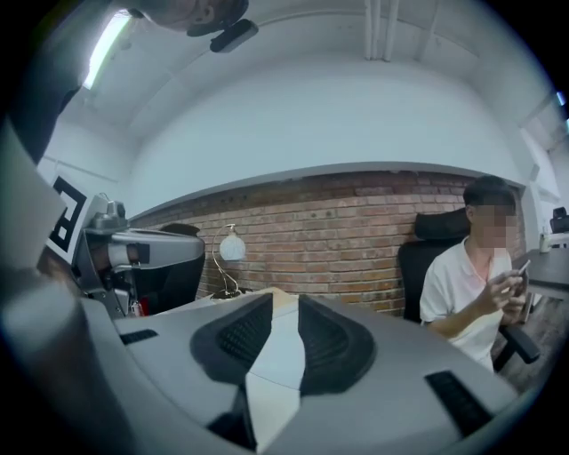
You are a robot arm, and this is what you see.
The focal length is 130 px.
Question: How far away does the surface at (374, 243) sit from the point where this was shot?
A: 0.93 m B: 1.33 m C: 0.46 m D: 0.66 m
Answer: D

Question: Could you work out the distance between the surface at (374, 243) and the surface at (314, 112)?
A: 0.89 m B: 1.82 m
Answer: A

Question: If you stretched a string from the surface at (299, 149) straight to the surface at (281, 244), how long would it be?
A: 0.56 m B: 0.28 m C: 1.09 m D: 0.14 m
Answer: A

Question: The surface at (299, 149) or the surface at (230, 219): which one is nearer the camera?
A: the surface at (299, 149) B: the surface at (230, 219)
Answer: A

